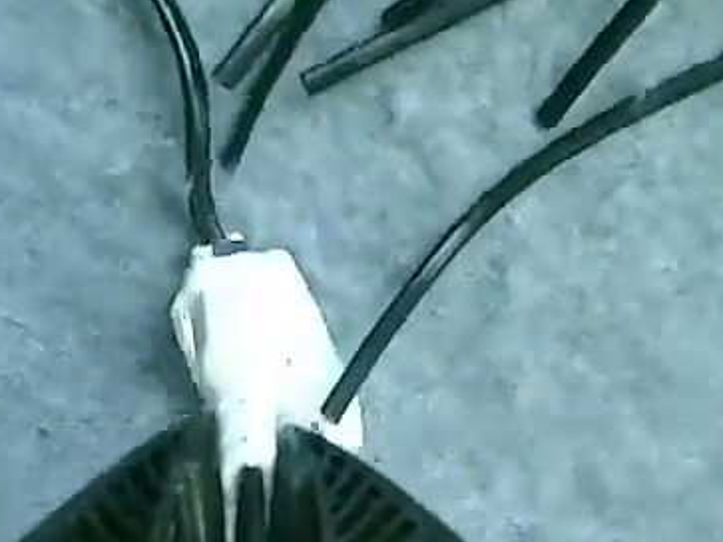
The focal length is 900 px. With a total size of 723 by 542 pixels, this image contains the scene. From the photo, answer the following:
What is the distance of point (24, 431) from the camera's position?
0.707 ft

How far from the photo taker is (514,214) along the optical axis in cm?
20.3

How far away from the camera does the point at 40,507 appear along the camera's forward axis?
22.2cm

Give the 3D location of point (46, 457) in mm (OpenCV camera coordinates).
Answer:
(-78, 46, 218)

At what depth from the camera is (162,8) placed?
185 millimetres

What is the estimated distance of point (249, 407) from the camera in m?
0.133

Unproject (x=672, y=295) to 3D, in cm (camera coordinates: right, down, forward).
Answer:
(7.1, 0.6, 21.0)

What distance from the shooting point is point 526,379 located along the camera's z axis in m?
0.216

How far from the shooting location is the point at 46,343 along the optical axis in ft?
0.685

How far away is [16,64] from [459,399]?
12.5cm

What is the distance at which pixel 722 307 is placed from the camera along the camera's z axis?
0.212 meters

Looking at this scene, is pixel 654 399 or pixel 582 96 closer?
pixel 582 96

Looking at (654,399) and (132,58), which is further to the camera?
(654,399)

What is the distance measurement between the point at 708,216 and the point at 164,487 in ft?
0.471

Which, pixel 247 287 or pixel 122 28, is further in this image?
pixel 122 28

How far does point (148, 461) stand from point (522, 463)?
12.8 cm

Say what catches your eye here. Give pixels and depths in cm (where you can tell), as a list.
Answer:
- black cord (180, 32)
- plug (257, 331): 14.5 cm
